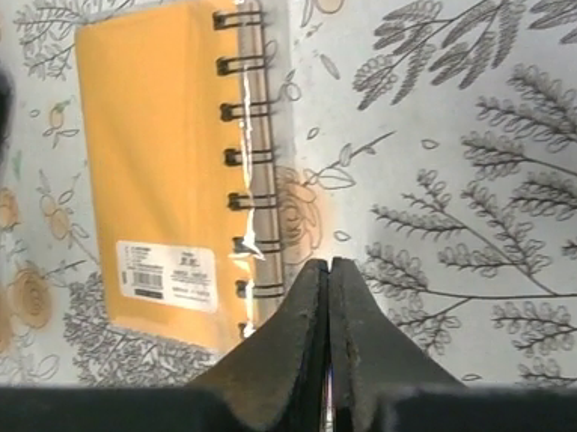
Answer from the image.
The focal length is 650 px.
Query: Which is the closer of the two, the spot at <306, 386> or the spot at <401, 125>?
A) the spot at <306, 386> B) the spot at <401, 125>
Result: A
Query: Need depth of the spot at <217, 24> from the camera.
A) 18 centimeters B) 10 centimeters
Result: A
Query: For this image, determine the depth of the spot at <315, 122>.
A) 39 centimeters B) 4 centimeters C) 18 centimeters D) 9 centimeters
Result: C
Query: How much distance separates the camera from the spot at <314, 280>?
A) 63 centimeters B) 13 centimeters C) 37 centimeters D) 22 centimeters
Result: B
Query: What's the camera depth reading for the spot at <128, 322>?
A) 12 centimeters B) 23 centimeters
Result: B
